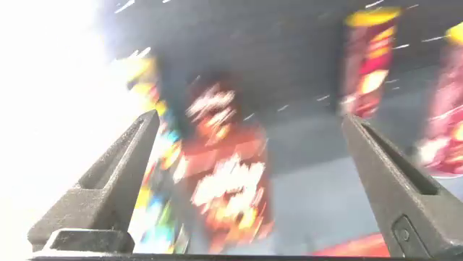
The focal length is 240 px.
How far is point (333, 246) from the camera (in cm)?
29.4
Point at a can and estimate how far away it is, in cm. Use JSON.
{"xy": [372, 25], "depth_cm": 39.2}
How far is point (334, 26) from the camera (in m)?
0.45
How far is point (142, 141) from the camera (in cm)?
9.6
